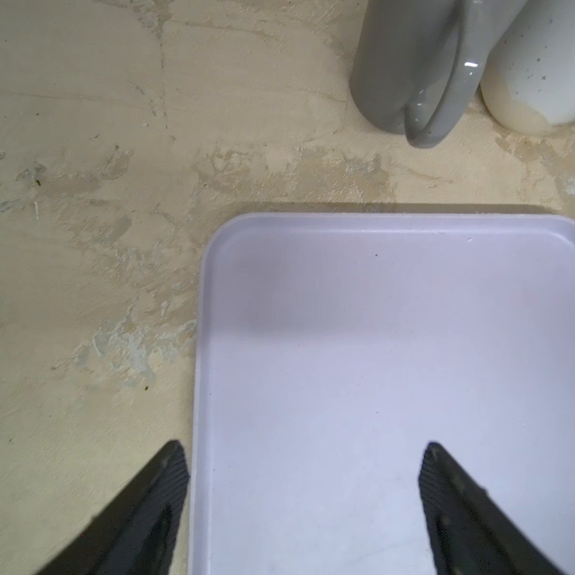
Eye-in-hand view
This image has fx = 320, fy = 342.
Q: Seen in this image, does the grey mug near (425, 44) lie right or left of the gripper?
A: Right
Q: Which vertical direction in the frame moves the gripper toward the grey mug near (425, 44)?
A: Up
